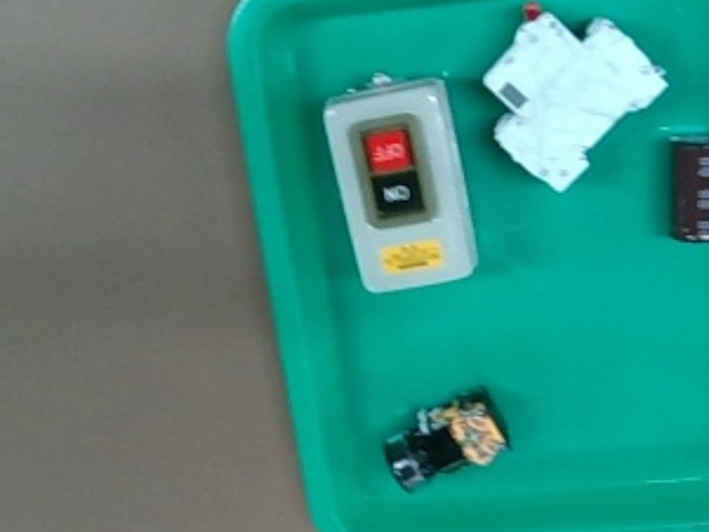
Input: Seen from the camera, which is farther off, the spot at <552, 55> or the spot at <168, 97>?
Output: the spot at <168, 97>
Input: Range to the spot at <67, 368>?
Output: around 55.2 centimetres
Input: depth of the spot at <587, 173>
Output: around 47.0 centimetres
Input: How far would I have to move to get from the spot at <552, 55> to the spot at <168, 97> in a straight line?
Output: around 20.2 centimetres
